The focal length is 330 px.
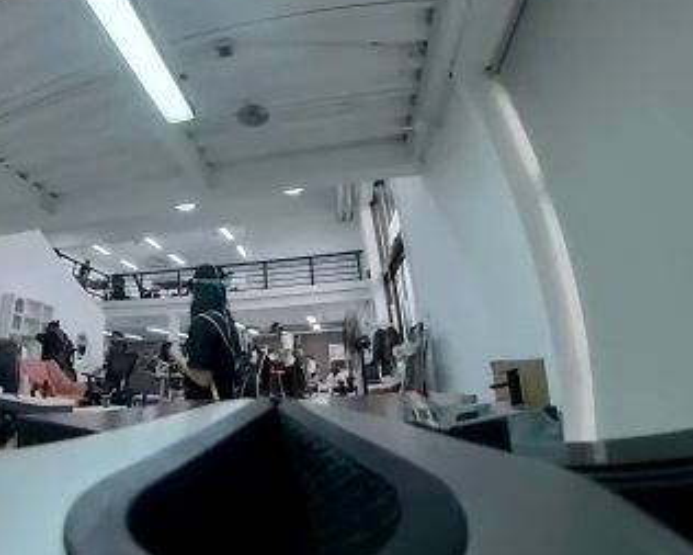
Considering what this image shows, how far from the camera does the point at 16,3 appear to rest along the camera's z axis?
836mm

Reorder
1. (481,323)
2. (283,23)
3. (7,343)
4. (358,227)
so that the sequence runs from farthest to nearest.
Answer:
(358,227) → (7,343) → (481,323) → (283,23)

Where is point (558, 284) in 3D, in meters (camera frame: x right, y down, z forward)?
(0.943, 0.044, 1.408)

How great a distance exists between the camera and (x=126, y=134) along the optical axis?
2.097 meters

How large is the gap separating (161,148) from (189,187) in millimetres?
464

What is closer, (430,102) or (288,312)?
(430,102)

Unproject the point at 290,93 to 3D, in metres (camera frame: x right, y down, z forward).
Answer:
(-0.354, -1.279, 2.059)

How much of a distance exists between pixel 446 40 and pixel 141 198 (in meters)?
2.832

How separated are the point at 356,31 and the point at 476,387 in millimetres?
2346

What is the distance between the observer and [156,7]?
3.958 feet

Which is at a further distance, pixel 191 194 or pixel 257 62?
pixel 191 194

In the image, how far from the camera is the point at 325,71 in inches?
75.72

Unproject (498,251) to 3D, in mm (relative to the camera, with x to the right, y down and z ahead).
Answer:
(821, -129, 1755)

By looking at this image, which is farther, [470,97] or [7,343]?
[7,343]

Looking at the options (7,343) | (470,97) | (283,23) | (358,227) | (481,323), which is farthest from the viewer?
(358,227)

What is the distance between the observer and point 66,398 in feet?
8.868

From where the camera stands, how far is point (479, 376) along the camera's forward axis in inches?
83.87

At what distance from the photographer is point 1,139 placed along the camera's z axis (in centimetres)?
167.4

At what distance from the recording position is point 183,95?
1497 millimetres

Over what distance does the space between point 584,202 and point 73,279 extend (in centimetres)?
566.3

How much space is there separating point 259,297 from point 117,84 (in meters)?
3.289

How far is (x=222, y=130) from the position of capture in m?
2.297

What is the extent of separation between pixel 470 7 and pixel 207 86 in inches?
65.24
